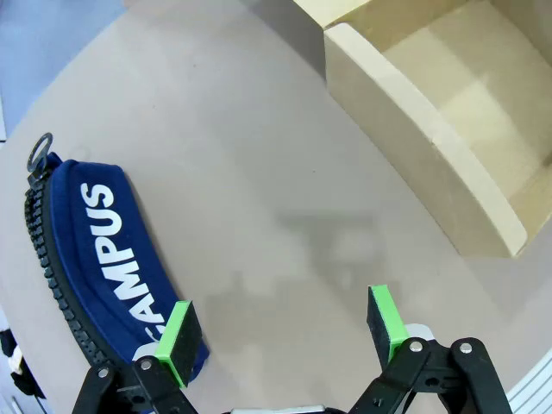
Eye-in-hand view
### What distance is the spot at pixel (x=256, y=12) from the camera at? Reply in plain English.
From the lens, the spot at pixel (x=256, y=12) is about 27.5 cm away.

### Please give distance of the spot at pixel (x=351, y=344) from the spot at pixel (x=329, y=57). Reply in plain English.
The distance separating the spot at pixel (x=351, y=344) and the spot at pixel (x=329, y=57) is roughly 21.7 cm.

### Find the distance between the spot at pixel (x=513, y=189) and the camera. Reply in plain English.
The range from the camera to the spot at pixel (x=513, y=189) is 22.0 cm.

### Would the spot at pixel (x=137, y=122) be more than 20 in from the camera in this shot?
No.

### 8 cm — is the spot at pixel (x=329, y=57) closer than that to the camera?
No.

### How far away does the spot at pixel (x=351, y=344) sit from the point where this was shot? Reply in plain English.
Measured from the camera, the spot at pixel (x=351, y=344) is 23.1 cm away.

